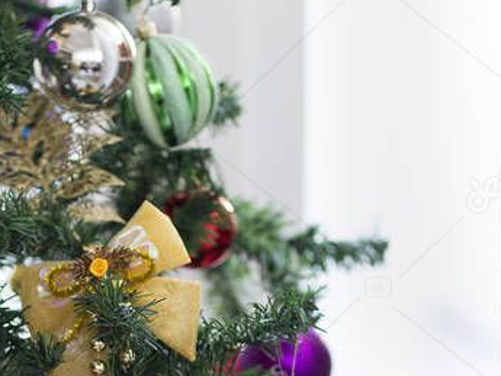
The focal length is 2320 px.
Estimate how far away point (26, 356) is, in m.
1.23
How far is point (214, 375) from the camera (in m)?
1.30
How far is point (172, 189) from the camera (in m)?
1.39
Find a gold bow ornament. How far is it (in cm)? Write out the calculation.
Pixel: (140, 286)
Edge pixels: (32, 333), (188, 259)
Size in the image = √((188 − 32)² + (333 − 259)²) = 173 px
Actual size ≈ 8.9 cm
Depth = focal length × actual size / size in the image = 2320 × 8.9 / 173 = 119.4 cm
